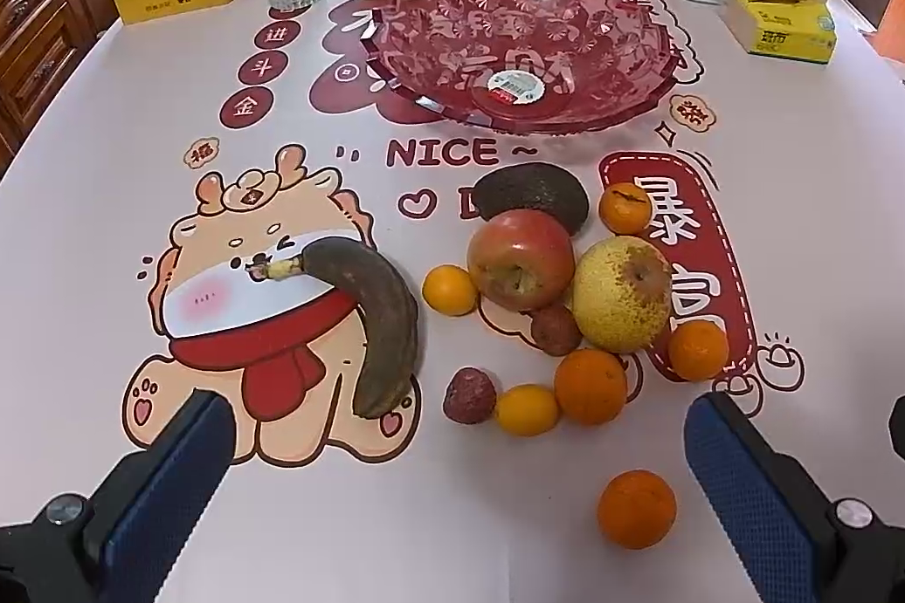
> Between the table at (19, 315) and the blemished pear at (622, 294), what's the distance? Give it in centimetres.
47 cm
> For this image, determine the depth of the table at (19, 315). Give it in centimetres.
34 cm
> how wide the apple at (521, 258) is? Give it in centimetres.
6 cm
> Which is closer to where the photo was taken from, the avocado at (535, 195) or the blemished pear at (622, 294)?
the blemished pear
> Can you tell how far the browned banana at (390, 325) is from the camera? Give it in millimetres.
316 mm
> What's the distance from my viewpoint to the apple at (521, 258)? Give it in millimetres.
311 mm
